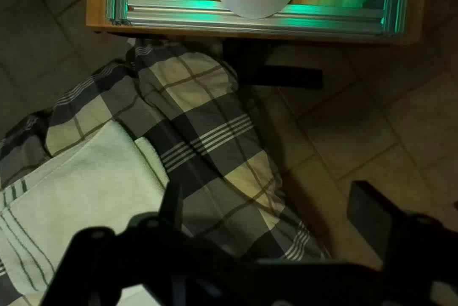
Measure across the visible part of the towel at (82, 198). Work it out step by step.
Real span ≈ 39.0 cm
Edge pixels: (0, 257), (153, 148)
Span in pixels = √((153 − 0)² + (257 − 148)²) = 188 px
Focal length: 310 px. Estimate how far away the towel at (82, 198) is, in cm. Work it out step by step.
Distance from the camera = focal length × real span ÷ span in pixels = 310 × 39.0 ÷ 188 = 64.3 cm
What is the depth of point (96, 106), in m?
0.706
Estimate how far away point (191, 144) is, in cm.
65.9
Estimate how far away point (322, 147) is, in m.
1.358
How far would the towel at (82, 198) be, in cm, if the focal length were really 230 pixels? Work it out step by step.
Distance from the camera = focal length × real span ÷ span in pixels = 230 × 39.0 ÷ 188 = 47.7 cm
